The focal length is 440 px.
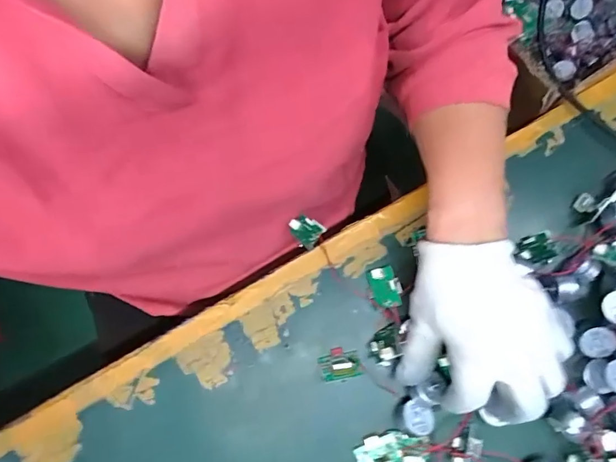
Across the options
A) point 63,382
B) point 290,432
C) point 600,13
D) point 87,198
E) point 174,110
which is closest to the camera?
point 174,110

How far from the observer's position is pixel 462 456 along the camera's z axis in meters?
0.298

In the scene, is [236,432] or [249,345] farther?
[236,432]

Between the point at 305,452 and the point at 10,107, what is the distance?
13.15 inches

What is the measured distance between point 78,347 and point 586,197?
1182 mm

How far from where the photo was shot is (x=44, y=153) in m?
0.212

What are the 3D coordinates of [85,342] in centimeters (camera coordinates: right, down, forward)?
(-58.1, 29.2, 114.0)

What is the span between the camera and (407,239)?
34.2 cm

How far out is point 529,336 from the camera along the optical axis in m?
0.267

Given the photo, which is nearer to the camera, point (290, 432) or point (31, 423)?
point (31, 423)

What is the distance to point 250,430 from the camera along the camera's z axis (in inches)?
15.36

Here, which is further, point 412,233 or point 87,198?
point 412,233

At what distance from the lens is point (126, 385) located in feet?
1.060

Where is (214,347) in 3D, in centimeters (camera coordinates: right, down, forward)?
(-7.0, 8.7, 32.5)

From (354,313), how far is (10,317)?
1.106 meters

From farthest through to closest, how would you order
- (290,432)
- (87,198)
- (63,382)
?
(63,382), (290,432), (87,198)

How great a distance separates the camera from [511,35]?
0.326 metres

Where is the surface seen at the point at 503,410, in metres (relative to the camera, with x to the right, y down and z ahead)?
(0.124, 0.114, 0.277)

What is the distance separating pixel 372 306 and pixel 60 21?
0.260m

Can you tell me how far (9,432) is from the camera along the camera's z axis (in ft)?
1.028

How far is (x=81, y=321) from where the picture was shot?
45.49 inches

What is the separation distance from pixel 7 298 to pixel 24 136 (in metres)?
1.128

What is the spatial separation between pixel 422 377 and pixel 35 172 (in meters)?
0.265
